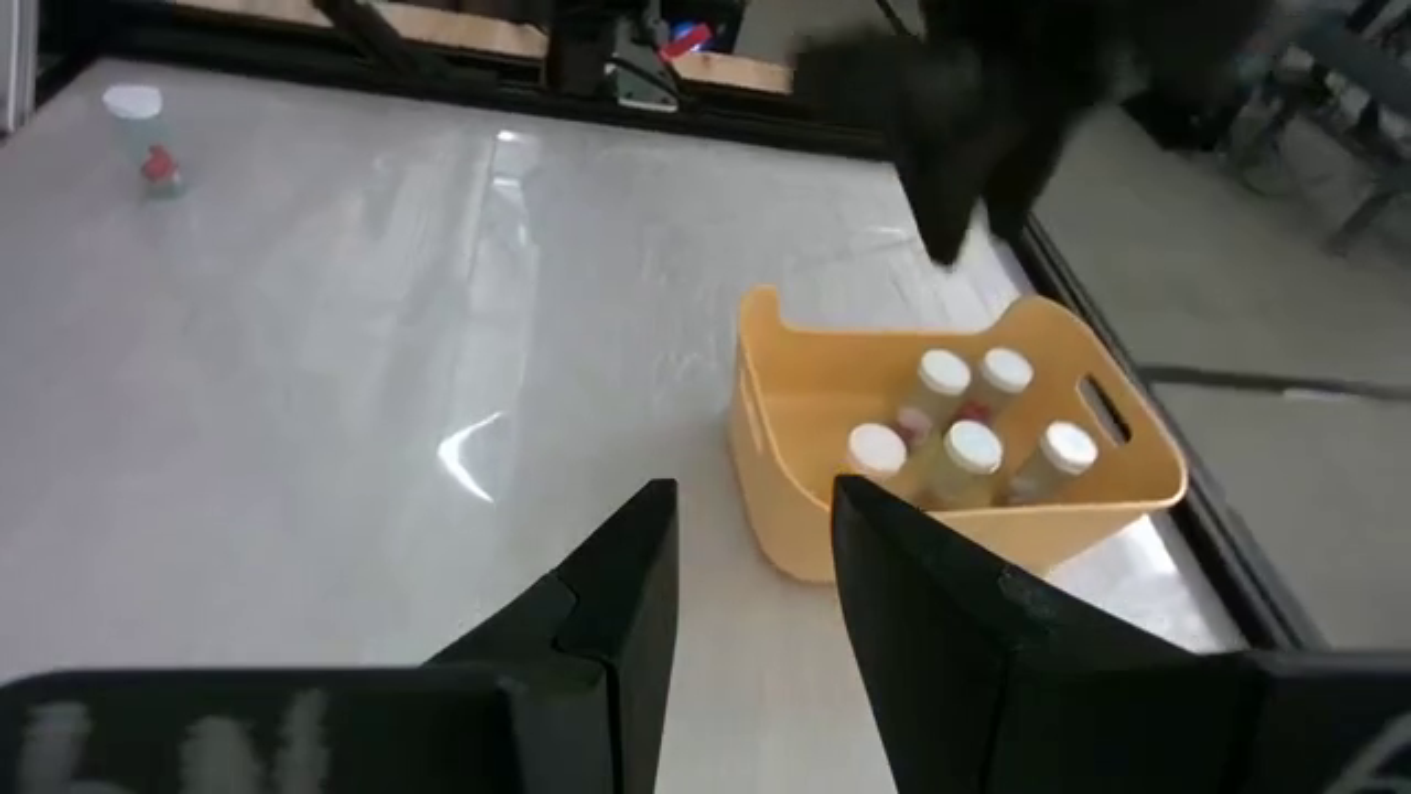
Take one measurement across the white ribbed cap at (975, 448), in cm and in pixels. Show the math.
Actual size ≈ 2.7 cm
Edges: (948, 430), (999, 465)
Size in pixels = √((999 - 948)² + (465 - 430)²) = 62 px
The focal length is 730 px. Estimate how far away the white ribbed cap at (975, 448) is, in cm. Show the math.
Distance from the camera = focal length · actual size / size in pixels = 730 · 2.7 / 62 = 31.8 cm
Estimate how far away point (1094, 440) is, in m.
0.373
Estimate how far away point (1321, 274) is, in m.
2.504
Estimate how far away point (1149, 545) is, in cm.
39.5
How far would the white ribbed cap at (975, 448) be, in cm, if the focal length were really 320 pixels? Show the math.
Distance from the camera = focal length · actual size / size in pixels = 320 · 2.7 / 62 = 13.9 cm
